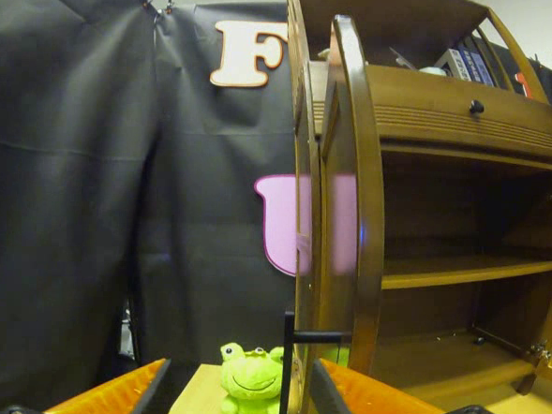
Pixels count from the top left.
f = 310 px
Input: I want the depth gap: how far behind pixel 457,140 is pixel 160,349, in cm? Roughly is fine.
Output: 32 cm
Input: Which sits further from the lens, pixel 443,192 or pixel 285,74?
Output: pixel 285,74
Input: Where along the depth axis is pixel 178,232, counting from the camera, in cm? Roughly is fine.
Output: 82 cm
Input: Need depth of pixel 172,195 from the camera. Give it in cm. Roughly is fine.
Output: 83 cm
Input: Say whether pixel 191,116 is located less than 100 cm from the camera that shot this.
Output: yes
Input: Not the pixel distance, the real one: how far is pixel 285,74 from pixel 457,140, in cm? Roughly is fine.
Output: 67 cm
